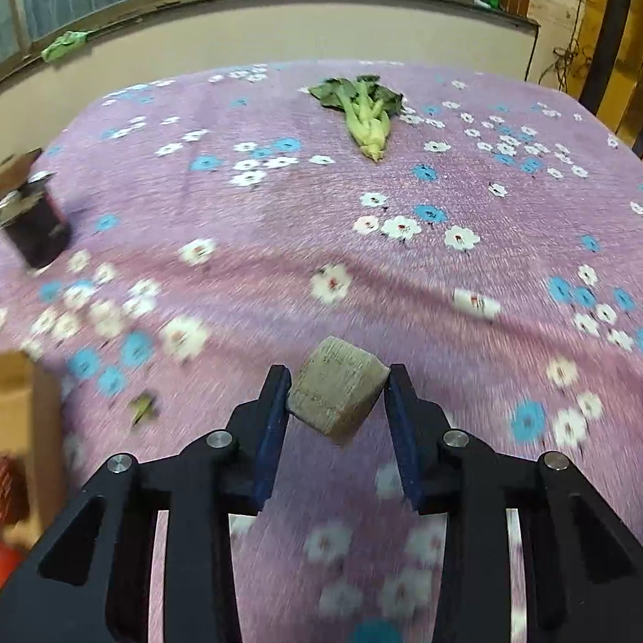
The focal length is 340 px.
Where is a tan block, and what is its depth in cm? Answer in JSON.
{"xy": [335, 397], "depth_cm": 10.0}
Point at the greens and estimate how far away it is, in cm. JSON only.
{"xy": [362, 111], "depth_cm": 29.9}
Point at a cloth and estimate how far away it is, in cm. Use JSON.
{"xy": [464, 267], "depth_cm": 21.1}
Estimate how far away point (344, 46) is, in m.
0.945
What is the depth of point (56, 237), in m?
0.204
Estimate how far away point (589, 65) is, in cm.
87.0
